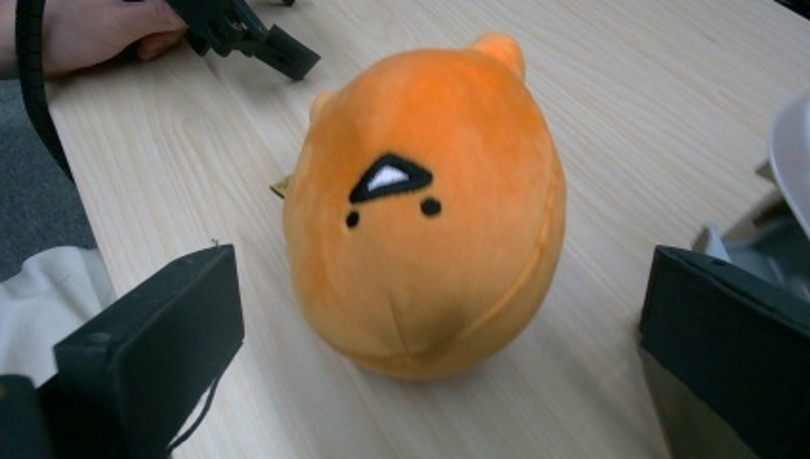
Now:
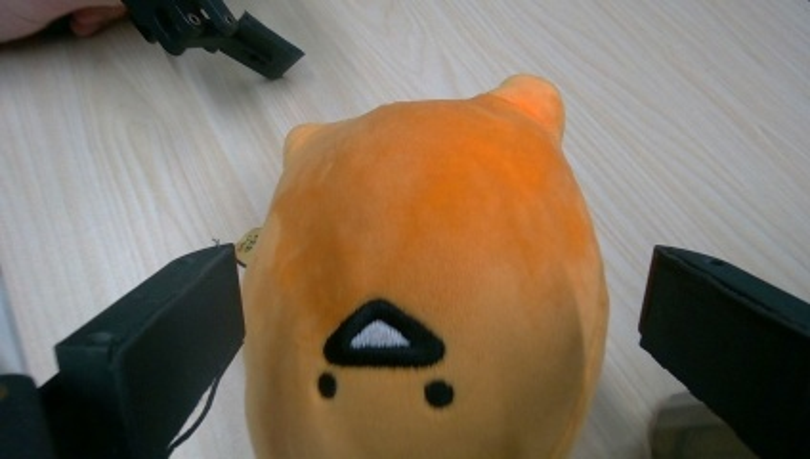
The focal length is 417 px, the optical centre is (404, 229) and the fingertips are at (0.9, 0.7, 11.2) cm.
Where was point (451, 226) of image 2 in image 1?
[432, 102]
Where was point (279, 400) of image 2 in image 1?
[319, 245]
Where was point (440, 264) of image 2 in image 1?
[426, 123]
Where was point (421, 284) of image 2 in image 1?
[413, 136]
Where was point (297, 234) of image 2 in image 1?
[325, 144]
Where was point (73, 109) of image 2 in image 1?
[140, 113]
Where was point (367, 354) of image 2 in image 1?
[380, 192]
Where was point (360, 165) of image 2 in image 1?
[367, 83]
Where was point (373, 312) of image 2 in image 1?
[382, 162]
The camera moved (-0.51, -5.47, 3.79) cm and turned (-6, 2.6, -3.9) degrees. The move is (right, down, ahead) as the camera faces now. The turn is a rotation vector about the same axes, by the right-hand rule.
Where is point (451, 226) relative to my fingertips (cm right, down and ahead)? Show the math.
Same point in image 1: (432, 102)
Lens distortion: small
Without the rotation = (432, 102) rotated by (6, -2.6, 3.9) degrees = (424, 55)
Shift in y = 55 - 226 = -171 px
Pixels from centre = 55 - 229 = -174 px
Depth = (focal length * move down - pixels from centre * move ahead) / shift = (417 * (-5.47) - (-174) * 3.79) / (-171) = (-2280.99 - (-659.46)) / (-171) = -1621.53 / (-171) = 9.5 cm
Right of the camera = (x - centre x) * depth / focal length = (451 - 404) * 9.5 / 417 = 1.1 cm
Down from the camera = (y - centre y) * depth / focal length = (226 - 229) * 9.5 / 417 = -0.1 cm
From the fingertips = (right, down, depth) - fingertips = (1.1, -0.1, 9.5) - (0.9, 0.7, 11.2) = (0.2, -0.8, -1.7) cm
Between the fingers? maybe
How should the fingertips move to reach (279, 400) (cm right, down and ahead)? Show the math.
Same point in image 1: (319, 245)
Lens distortion: small
Without the rotation = (319, 245) rotated by (6, -2.6, 3.9) degrees = (299, 195)
Shift in y = 195 - 400 = -205 px
Pixels from centre = 195 - 229 = -34 px
Depth = (focal length * move down - pixels from centre * move ahead) / shift = (417 * (-5.47) - (-34) * 3.79) / (-205) = (-2280.99 - (-128.86)) / (-205) = -2152.13 / (-205) = 10.5 cm
Right of the camera = (x - centre x) * depth / focal length = (279 - 404) * 10.5 / 417 = -3.1 cm
Down from the camera = (y - centre y) * depth / focal length = (400 - 229) * 10.5 / 417 = 4.3 cm
From the fingertips = (right, down, depth) - fingertips = (-3.1, 4.3, 10.5) - (0.9, 0.7, 11.2) = (-4.0, 3.6, -0.7) cm
Between the fingers? no
